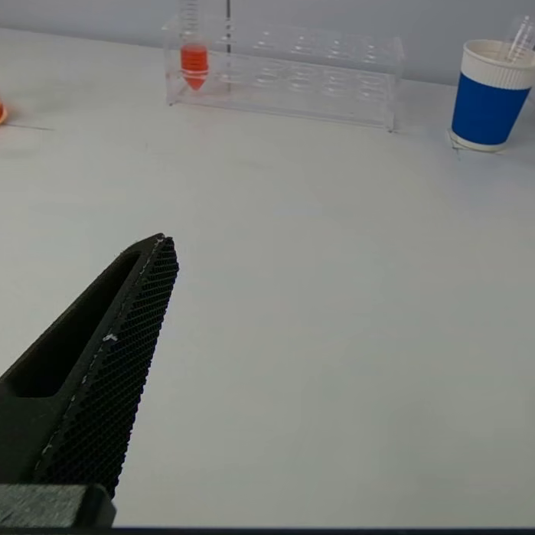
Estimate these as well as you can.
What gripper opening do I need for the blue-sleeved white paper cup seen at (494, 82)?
6.3 centimeters
